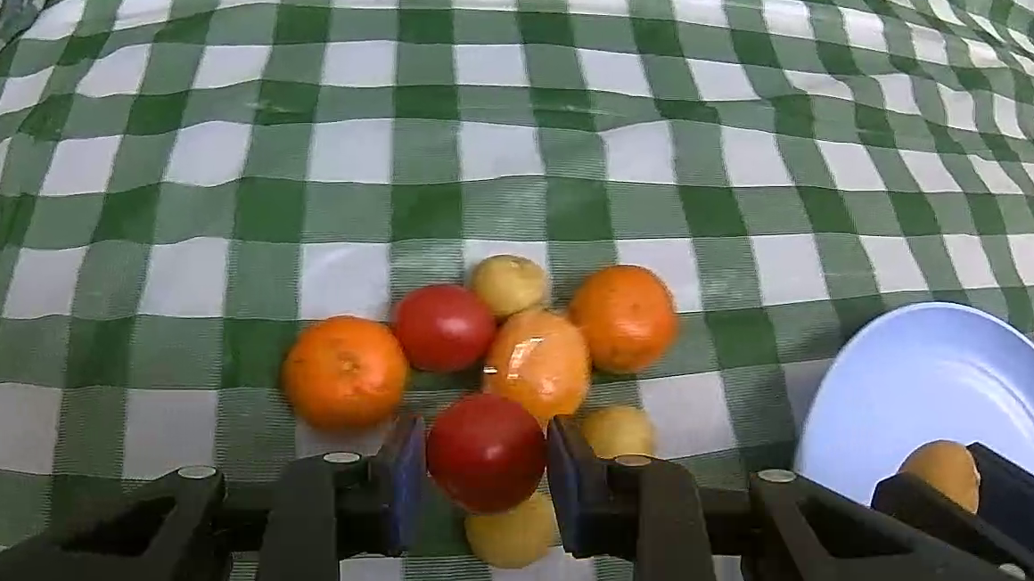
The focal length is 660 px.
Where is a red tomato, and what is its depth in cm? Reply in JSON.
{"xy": [486, 453], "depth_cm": 13.6}
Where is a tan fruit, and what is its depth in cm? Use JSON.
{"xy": [510, 283], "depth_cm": 22.5}
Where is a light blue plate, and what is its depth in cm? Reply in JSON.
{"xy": [926, 372], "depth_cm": 23.6}
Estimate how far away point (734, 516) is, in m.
0.090
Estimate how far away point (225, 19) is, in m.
0.297
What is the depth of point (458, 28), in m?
0.312
